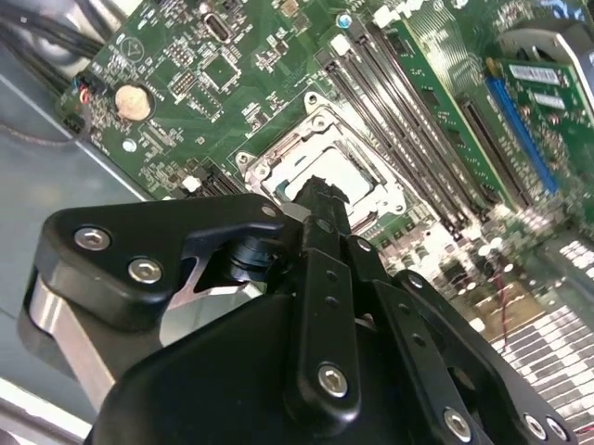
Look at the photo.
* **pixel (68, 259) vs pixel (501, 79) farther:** Pixel (501, 79)
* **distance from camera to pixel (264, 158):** 226 mm
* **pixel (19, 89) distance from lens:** 202 mm
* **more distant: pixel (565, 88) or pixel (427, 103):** Pixel (427, 103)
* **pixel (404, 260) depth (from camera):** 271 mm
